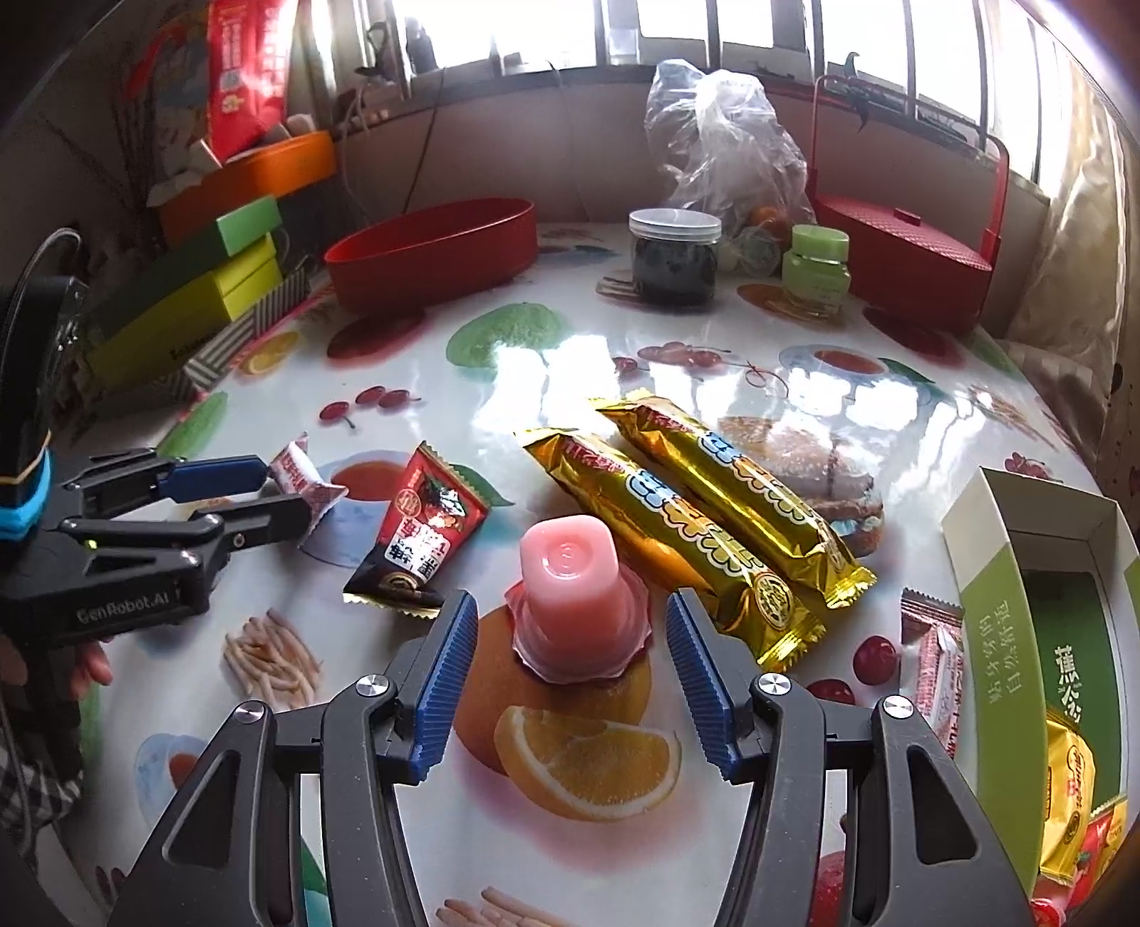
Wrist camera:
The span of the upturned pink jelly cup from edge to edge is 5 centimetres.
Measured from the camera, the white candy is 17 centimetres away.
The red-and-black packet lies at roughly 15 centimetres from the camera.
